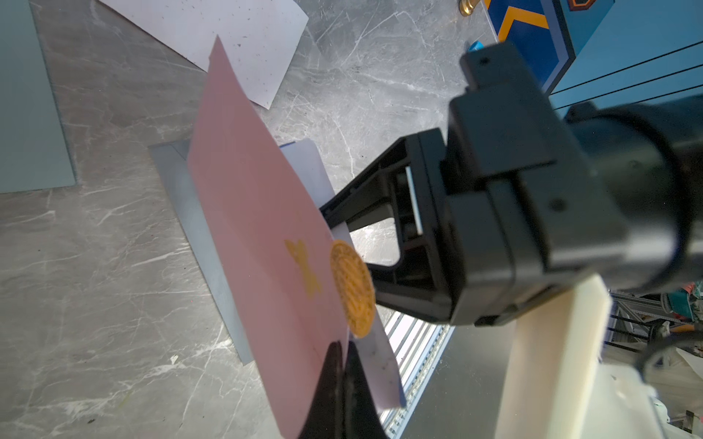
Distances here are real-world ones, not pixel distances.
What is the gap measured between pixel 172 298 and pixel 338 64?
1.016 feet

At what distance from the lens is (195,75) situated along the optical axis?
0.240 m

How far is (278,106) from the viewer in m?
0.279

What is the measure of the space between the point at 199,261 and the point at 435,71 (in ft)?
1.400

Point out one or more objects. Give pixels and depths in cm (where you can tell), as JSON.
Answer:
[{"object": "white sheet", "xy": [227, 34], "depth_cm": 25.3}, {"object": "envelope", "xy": [251, 197]}]

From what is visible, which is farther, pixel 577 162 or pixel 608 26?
pixel 608 26

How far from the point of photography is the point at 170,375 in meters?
0.231

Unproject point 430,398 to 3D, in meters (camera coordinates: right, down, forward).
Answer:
(0.141, 0.280, 0.401)

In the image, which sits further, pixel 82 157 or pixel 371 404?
pixel 82 157

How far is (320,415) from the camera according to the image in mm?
63

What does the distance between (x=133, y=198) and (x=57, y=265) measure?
0.070 metres

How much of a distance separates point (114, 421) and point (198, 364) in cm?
6.9

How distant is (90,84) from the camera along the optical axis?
203 millimetres

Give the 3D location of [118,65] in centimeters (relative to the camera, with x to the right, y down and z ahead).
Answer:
(-19.4, -12.1, 21.2)

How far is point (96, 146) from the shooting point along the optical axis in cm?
20.5

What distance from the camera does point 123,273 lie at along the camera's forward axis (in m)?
0.214

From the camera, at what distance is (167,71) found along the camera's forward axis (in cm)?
22.9

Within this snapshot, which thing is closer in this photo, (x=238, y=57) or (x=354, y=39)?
(x=238, y=57)
